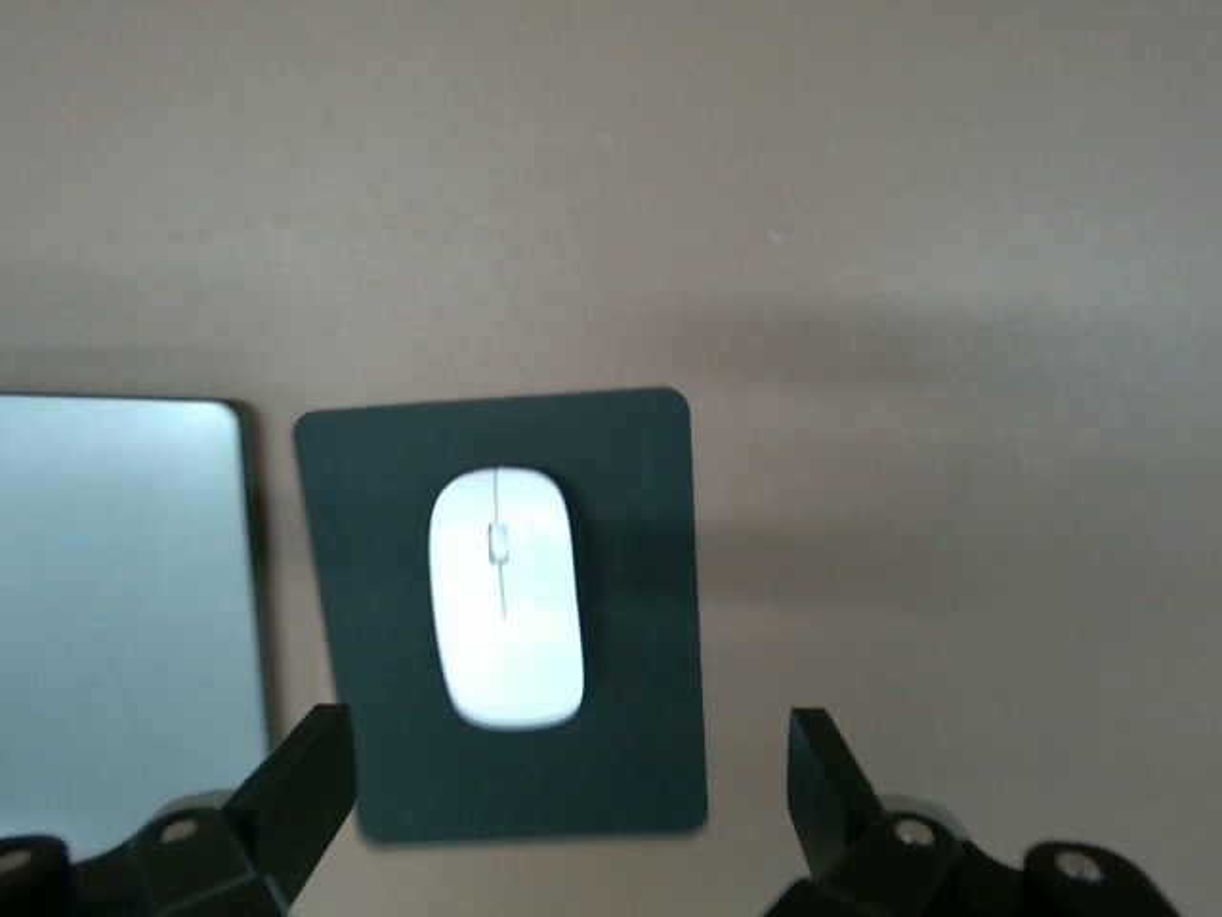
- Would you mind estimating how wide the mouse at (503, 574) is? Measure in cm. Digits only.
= 5.9
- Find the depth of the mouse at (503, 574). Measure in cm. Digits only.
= 29.9
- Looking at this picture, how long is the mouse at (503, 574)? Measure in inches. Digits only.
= 4.4
